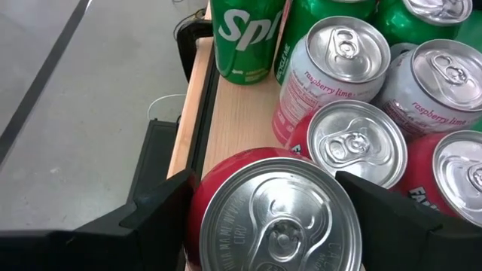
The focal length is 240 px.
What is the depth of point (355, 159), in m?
0.126
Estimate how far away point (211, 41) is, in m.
0.344
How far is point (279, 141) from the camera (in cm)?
25.5
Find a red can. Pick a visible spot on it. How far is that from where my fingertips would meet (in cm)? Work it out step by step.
Where the fingertips would meet: at (265, 180), depth: about 11.0 cm
Red can: at (272, 218), depth: about 7.7 cm
Forward = object depth - fingertip depth = 7.7 - 11.0 = -3.3 cm
Right of the fingertips: about -0.1 cm
Down from the fingertips: about 0.7 cm
Total distance = sqrt(forward^2 + right^2 + down^2) = sqrt((-3.3)^2 + (-0.1)^2 + 0.7^2) = 3.4 cm
